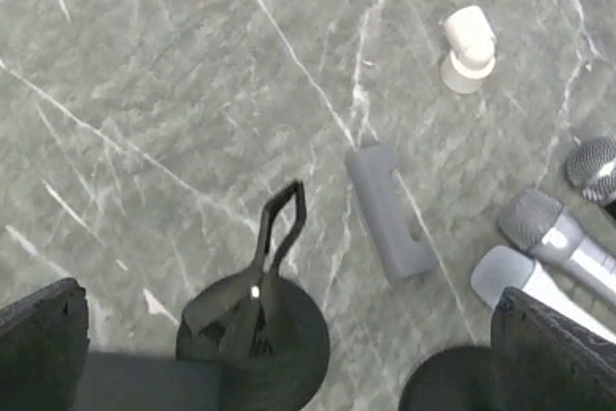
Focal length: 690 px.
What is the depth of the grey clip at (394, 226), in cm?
52.9
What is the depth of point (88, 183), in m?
0.52
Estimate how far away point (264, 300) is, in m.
0.29
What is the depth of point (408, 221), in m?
0.54
